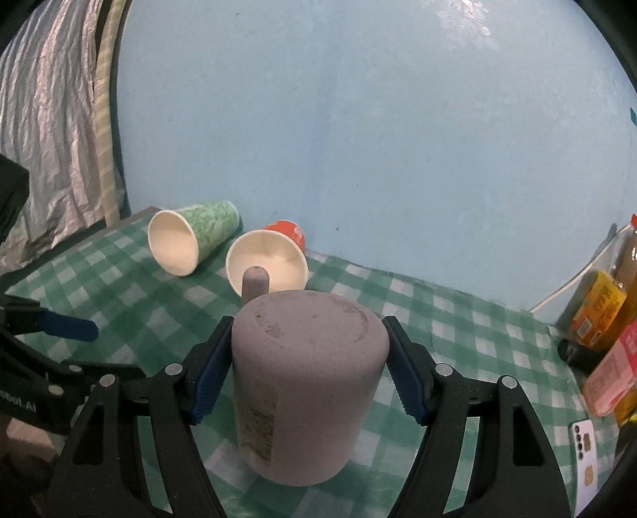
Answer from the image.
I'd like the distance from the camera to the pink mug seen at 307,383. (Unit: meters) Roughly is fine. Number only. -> 0.07
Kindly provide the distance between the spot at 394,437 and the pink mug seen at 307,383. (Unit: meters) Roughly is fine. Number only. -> 0.15
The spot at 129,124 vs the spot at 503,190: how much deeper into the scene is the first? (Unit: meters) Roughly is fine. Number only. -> 0.15
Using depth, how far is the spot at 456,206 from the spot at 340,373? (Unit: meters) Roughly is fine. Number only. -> 0.31
